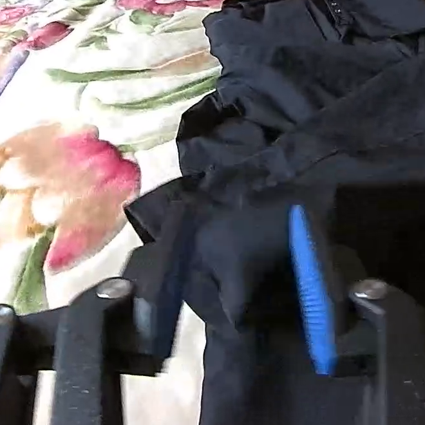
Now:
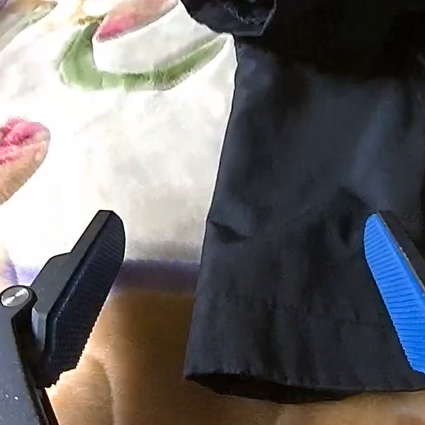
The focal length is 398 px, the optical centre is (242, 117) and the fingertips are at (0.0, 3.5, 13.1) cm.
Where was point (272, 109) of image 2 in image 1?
[244, 421]
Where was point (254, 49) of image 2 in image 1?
[224, 330]
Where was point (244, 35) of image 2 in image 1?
[211, 320]
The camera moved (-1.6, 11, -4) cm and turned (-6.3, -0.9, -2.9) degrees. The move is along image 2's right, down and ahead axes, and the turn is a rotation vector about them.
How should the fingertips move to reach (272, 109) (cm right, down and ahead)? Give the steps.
Same point in image 1: (244, 421)
Lens distortion: too large to triangulate
Depth: about 17.8 cm
Right of the camera = (x - centre x) * depth / focal length = (272 - 242) * 17.8 / 398 = 1.3 cm
Down from the camera = (y - centre y) * depth / focal length = (109 - 117) * 17.8 / 398 = -0.4 cm
Offset = (right, down, depth) - fingertips = (1.3, -0.4, 17.8) - (0.0, 3.5, 13.1) = (1.3, -3.9, 4.7) cm
If I closed now, would that point be between the fingertips? no
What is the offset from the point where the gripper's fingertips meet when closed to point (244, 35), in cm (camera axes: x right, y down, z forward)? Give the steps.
Same point in image 1: (211, 320)
Lens distortion: large, but it mostly cancels out here
Corrected for the turn = (211, 320) rotated by (6.3, 0.9, 2.9) degrees = (210, 266)
Shift in y = 266 - 35 = 231 px
Pixels from centre = 266 - 117 = 149 px
Depth = (focal length * move down - pixels from centre * move ahead) / shift = (398 * 11 - 149 * (-4)) / 231 = (4378 - (-596)) / 231 = 4974 / 231 = 21.5 cm
Right of the camera = (x - centre x) * depth / focal length = (244 - 242) * 21.5 / 398 = 0.1 cm
Down from the camera = (y - centre y) * depth / focal length = (35 - 117) * 21.5 / 398 = -4.4 cm
Offset = (right, down, depth) - fingertips = (0.1, -4.4, 21.5) - (0.0, 3.5, 13.1) = (0.1, -7.9, 8.4) cm
If I closed now, would that point be between the fingertips? no
